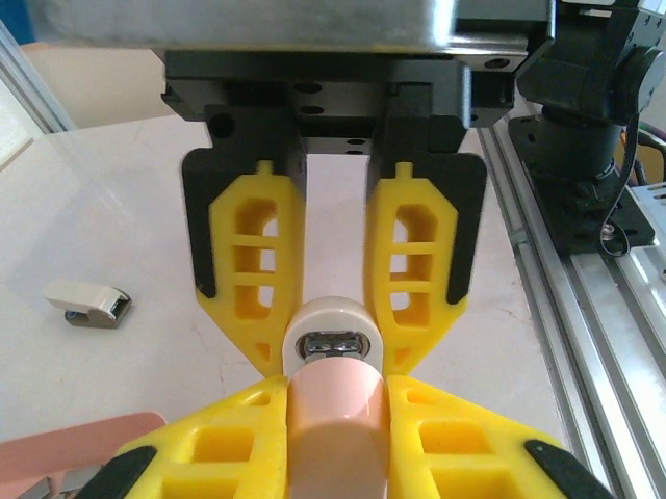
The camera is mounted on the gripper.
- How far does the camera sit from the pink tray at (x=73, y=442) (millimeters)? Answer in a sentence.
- From the viewpoint of this photo, the pink tray at (x=73, y=442) is 255 millimeters away.
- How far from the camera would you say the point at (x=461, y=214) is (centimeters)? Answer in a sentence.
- Looking through the camera, the point at (x=461, y=214) is about 9.9 centimeters away.
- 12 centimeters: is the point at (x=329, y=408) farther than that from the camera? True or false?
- False.
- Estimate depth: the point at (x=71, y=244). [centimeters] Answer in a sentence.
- The point at (x=71, y=244) has a depth from the camera of 46.0 centimeters.
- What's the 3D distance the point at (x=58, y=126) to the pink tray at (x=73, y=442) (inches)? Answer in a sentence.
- As the crow flies, the point at (x=58, y=126) to the pink tray at (x=73, y=442) is 26.8 inches.
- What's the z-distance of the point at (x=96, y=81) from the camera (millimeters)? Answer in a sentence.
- The z-distance from the camera to the point at (x=96, y=81) is 693 millimeters.
